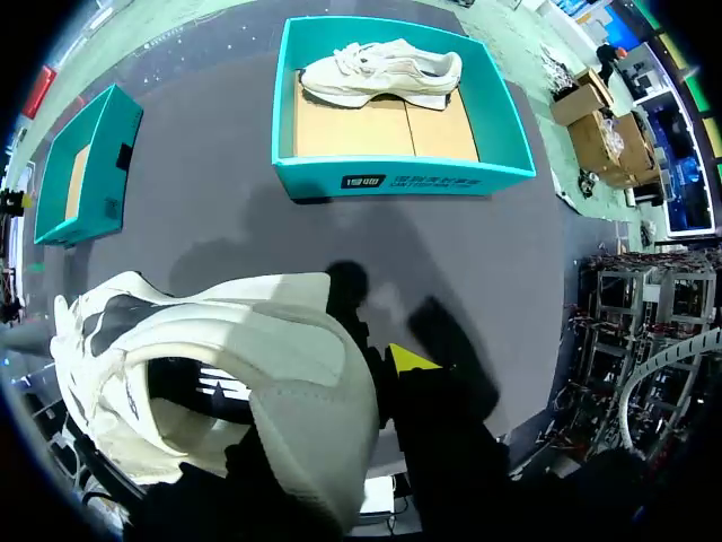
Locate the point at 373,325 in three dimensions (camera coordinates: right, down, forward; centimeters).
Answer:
(1.3, 10.9, 38.3)

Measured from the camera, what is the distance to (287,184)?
287 millimetres

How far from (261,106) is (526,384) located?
2.813ft

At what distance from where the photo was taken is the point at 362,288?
0.381 meters

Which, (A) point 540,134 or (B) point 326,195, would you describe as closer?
(B) point 326,195

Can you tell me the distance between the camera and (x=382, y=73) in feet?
0.968

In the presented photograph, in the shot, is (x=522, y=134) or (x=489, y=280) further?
(x=489, y=280)

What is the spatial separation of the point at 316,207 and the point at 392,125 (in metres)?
0.205

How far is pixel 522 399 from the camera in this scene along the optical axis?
1.452 feet

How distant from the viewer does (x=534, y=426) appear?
1340mm

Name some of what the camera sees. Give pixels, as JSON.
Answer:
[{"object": "padded heel collar", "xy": [260, 360]}]

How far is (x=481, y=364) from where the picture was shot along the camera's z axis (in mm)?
418

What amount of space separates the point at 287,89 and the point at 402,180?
219 millimetres

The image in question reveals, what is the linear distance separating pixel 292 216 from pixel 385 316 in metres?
0.221

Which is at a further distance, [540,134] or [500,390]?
[540,134]

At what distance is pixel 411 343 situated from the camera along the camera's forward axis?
394 millimetres

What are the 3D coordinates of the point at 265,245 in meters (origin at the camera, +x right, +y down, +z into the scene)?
(-0.159, -0.022, 0.357)

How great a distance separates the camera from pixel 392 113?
389 millimetres
